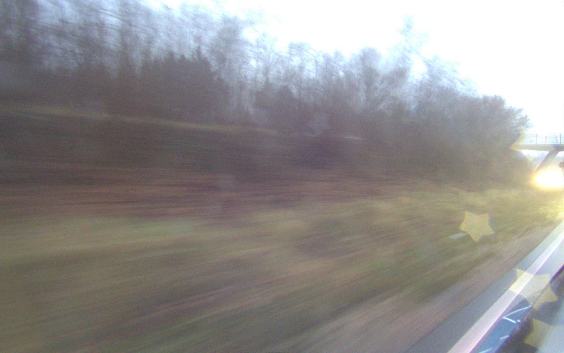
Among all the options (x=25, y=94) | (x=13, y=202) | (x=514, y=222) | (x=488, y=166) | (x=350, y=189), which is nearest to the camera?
(x=13, y=202)

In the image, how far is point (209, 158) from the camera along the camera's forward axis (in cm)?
659

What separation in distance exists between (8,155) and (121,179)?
1.55 metres

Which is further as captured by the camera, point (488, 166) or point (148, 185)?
point (488, 166)

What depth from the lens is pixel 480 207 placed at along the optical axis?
489 inches

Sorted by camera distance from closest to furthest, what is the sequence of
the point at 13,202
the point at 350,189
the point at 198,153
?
the point at 13,202
the point at 198,153
the point at 350,189

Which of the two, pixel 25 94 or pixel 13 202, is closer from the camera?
pixel 13 202

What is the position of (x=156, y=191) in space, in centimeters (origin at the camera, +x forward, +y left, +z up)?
(520, 217, -31)

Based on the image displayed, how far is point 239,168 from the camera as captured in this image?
22.7ft

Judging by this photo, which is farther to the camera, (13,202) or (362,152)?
(362,152)

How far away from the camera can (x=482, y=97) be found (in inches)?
881

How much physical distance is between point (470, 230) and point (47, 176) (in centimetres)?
977

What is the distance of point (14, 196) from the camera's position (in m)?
3.93

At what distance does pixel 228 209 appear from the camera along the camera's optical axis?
5.63 metres

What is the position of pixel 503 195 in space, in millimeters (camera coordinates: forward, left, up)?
(16400, -12667, -1222)

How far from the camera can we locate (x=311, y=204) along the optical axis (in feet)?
22.9

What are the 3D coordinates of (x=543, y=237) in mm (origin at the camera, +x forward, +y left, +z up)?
(7389, -6725, -1567)

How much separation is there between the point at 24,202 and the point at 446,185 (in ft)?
50.5

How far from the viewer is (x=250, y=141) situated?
7.61 m

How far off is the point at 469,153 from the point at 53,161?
21.0m

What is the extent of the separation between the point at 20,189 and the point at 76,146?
3.76ft

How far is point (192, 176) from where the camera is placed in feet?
19.6

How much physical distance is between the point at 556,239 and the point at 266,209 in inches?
273
